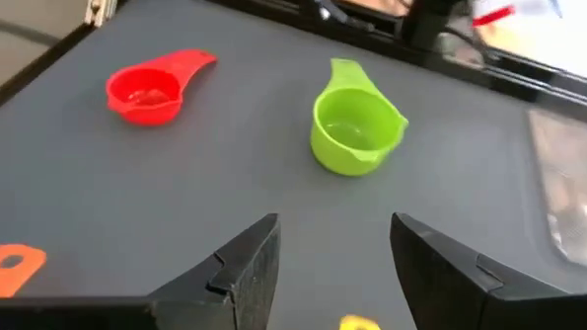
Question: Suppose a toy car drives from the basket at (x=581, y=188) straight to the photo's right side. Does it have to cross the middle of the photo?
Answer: No.

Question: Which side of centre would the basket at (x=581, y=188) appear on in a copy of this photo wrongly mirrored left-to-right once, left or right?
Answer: Left.

